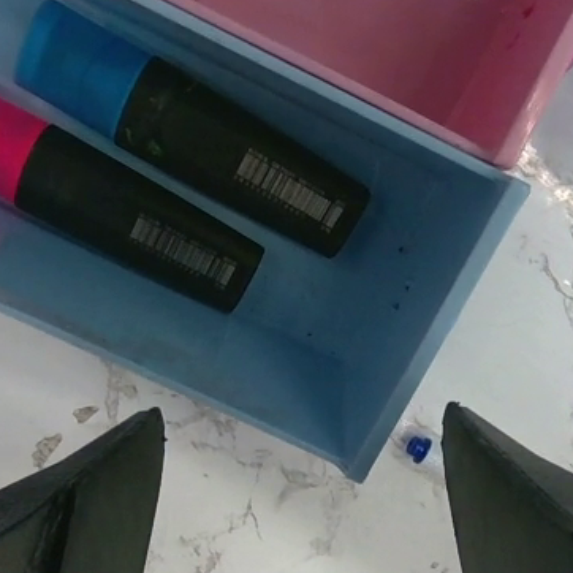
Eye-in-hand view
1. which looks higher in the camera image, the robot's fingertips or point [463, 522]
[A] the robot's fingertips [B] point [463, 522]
A
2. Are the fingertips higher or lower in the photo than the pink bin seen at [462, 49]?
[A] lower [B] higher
A
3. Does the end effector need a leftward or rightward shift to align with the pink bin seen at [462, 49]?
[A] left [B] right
B
